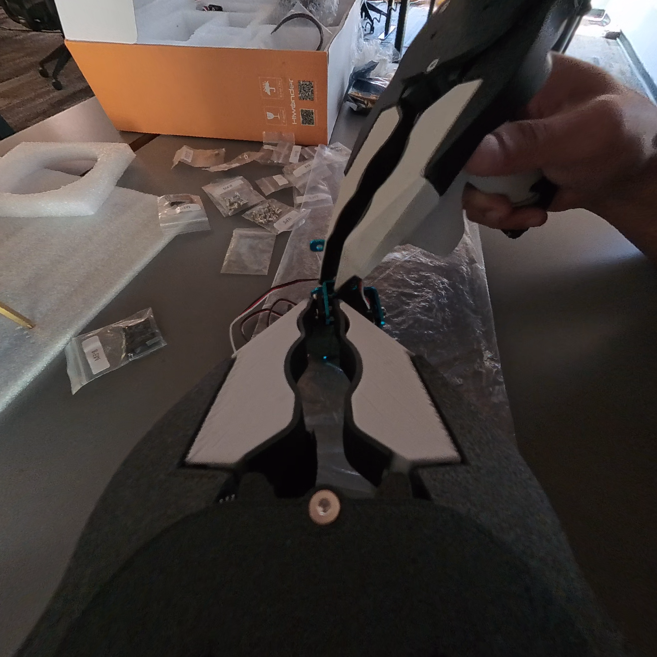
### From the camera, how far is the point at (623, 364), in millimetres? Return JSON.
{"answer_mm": 191}

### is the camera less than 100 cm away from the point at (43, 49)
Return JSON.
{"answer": false}

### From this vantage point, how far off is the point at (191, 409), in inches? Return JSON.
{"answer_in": 3.0}

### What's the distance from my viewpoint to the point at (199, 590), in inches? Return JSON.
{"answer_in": 1.6}

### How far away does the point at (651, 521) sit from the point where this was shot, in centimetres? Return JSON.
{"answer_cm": 14.4}

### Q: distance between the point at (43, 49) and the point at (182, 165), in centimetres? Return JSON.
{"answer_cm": 464.2}

